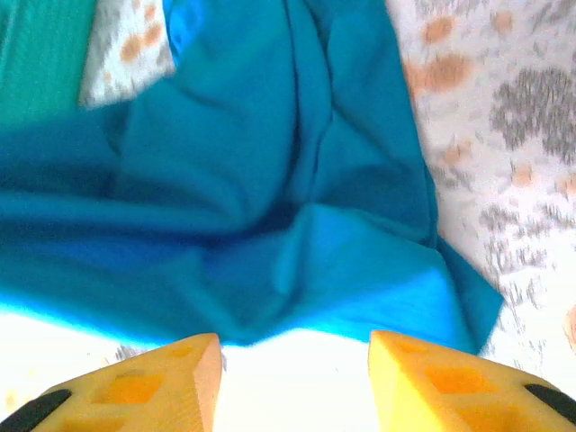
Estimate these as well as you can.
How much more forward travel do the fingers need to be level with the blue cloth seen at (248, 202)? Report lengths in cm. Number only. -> 16.8
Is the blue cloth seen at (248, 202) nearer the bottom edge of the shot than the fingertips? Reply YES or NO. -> NO.
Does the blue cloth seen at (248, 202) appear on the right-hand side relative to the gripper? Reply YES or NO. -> NO.
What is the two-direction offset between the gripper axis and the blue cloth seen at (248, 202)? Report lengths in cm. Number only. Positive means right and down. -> -3.0, 2.8
